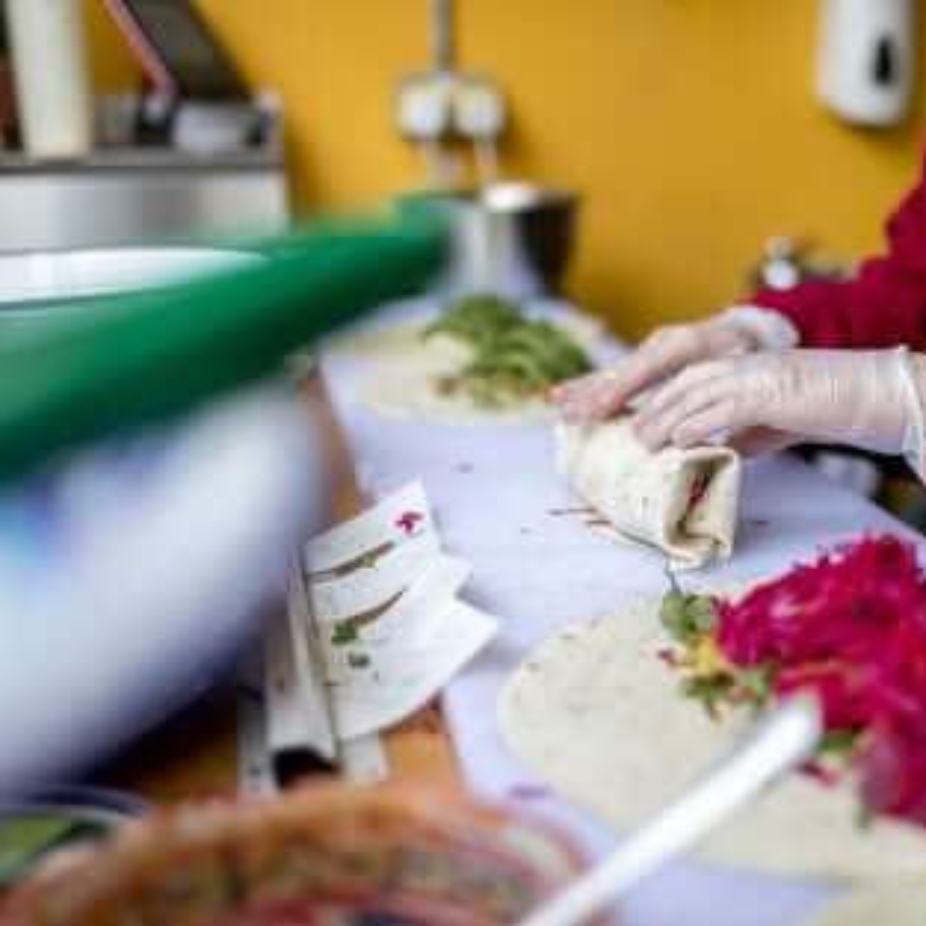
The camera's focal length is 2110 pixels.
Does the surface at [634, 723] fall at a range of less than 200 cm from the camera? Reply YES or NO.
YES

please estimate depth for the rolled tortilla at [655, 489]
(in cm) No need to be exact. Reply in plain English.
The depth is 118 cm.

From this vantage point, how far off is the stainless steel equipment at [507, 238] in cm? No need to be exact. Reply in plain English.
Its depth is about 194 cm.

